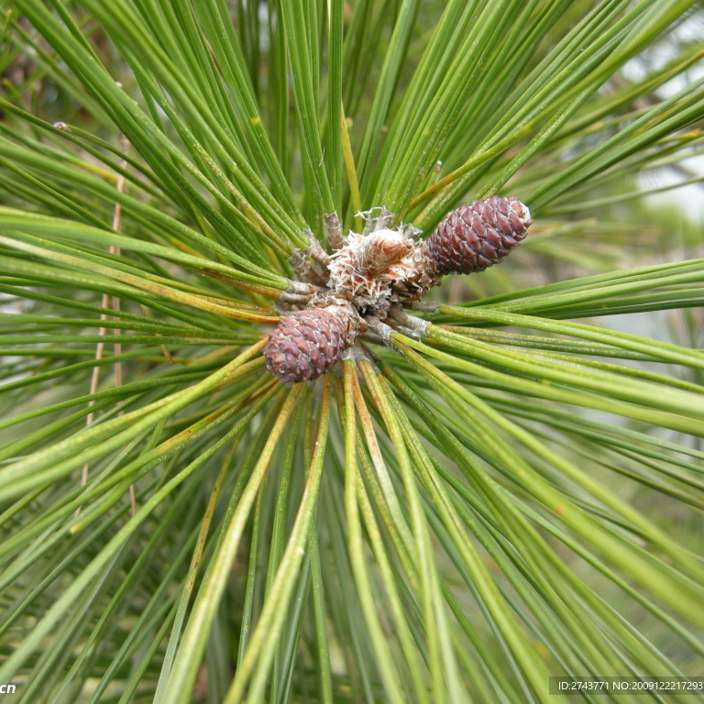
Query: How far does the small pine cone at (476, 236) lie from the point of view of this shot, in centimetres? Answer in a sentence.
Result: The depth is 12.2 centimeters.
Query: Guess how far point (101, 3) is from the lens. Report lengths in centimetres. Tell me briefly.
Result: 8.5 centimeters, roughly.
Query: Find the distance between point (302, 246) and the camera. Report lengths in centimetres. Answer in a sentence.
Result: I'd say 13.7 centimeters.
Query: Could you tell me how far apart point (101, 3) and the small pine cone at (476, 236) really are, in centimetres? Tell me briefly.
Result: Close to 7.2 centimeters.
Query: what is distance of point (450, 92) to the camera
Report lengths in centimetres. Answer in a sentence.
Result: It's 12.5 centimeters away.
